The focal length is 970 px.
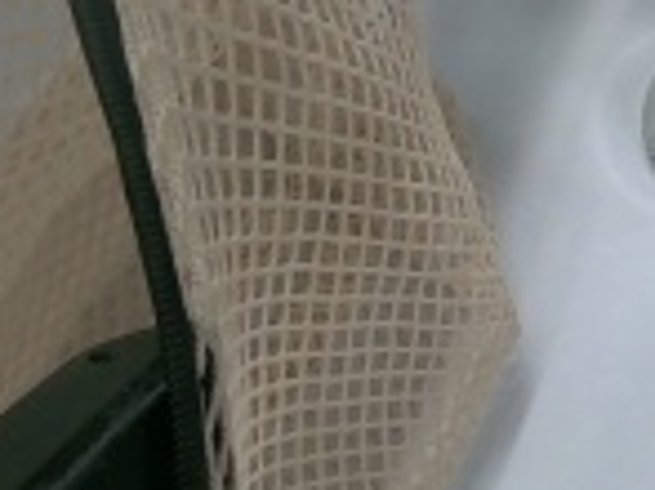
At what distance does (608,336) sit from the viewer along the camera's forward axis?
0.248 m

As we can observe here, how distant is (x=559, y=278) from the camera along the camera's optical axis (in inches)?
10.15

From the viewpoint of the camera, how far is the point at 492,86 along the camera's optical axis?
0.292 m

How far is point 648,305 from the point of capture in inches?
9.84

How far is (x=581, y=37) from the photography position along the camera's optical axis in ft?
0.973

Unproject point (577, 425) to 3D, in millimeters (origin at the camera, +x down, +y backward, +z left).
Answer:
(46, -237, -63)

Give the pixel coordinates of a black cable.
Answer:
(122, 153)

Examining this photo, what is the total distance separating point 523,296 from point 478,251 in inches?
1.35

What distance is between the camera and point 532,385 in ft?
0.802

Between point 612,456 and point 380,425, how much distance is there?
6.1 cm

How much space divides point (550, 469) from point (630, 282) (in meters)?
0.057

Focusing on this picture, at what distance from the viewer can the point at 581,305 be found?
253mm

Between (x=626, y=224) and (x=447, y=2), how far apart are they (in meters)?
0.095

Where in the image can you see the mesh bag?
[269, 220]

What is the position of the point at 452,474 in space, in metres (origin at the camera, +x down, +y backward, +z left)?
(0.054, -0.227, -0.029)

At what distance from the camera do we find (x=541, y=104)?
0.939 feet
